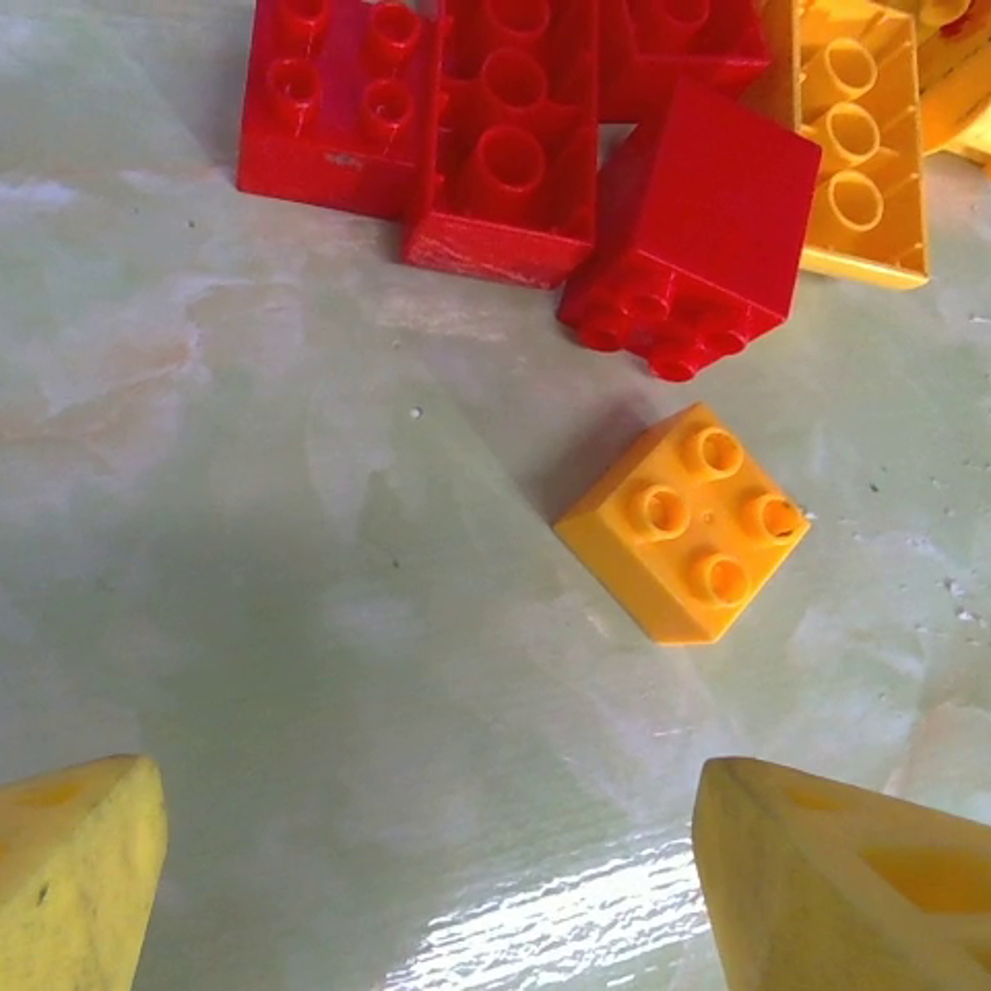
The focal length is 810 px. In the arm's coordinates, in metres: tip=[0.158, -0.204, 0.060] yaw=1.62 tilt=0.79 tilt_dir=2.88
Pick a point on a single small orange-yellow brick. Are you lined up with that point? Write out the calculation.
Single small orange-yellow brick: at (684, 521)
Spot straight below the gripper: (348, 728)
Error right in the image ≈ 0.052 m
Error up in the image ≈ 0.035 m
Image right, in the arm's axes = (cos(yaw), sin(yaw)) = (cos(1.62), sin(1.62)) = (-0.049, 0.999)
Image up, in the arm's axes = (-sin(yaw), cos(yaw)) = (-0.999, -0.049)
Move = error right × image right + error up × image up = 0.052 × (-0.049, 0.999) + 0.035 × (-0.999, -0.049) = (-0.038, 0.050) m
Goal = tip + move = (0.158, -0.204) + (-0.038, 0.050) = (0.120, -0.154) m
Length of the move = √((-0.038)² + 0.050²) = 0.063 m
Lined up (within 0.02 m)? 0.063 ≥ 0.02, so no
